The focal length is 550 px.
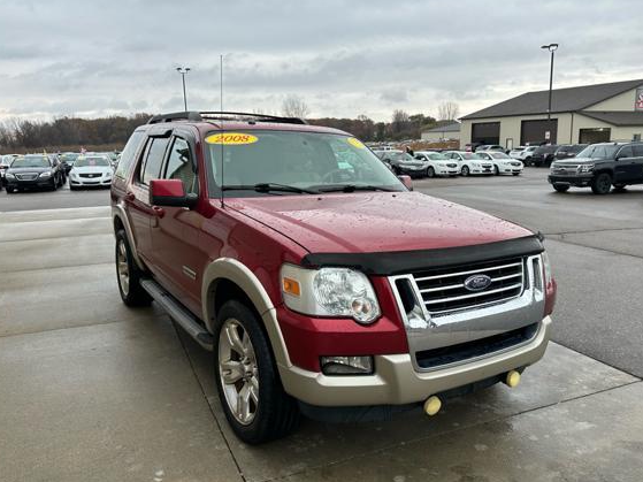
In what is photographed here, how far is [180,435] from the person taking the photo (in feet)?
10.7

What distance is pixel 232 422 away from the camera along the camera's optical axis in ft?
10.6

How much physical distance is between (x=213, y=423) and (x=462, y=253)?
1.87 metres

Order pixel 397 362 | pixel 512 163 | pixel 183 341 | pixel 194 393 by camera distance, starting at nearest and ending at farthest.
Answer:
1. pixel 397 362
2. pixel 194 393
3. pixel 183 341
4. pixel 512 163

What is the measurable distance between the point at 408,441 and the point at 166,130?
10.6ft

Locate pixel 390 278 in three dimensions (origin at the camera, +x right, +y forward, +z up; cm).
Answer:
(32, 252, -18)

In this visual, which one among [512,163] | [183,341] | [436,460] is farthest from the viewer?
[512,163]

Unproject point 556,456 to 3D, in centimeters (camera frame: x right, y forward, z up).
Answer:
(131, 301, -120)

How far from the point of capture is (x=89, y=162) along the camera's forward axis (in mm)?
24415

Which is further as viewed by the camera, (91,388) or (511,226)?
(91,388)

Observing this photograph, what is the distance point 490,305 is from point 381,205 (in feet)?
3.45

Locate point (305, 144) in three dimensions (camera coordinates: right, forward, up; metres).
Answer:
(-0.13, 4.32, 0.76)

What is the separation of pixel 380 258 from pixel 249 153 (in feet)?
5.86

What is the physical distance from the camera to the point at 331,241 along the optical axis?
268 centimetres

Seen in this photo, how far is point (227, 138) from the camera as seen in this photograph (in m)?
3.97

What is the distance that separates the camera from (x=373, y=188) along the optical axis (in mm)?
4147

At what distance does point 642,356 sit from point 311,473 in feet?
9.94

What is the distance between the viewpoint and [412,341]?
8.25ft

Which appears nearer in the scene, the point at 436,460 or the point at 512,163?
the point at 436,460

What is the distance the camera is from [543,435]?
322 cm

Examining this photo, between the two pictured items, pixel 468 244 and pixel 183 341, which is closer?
pixel 468 244

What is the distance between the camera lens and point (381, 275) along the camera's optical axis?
2.52 metres

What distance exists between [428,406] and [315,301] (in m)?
0.76
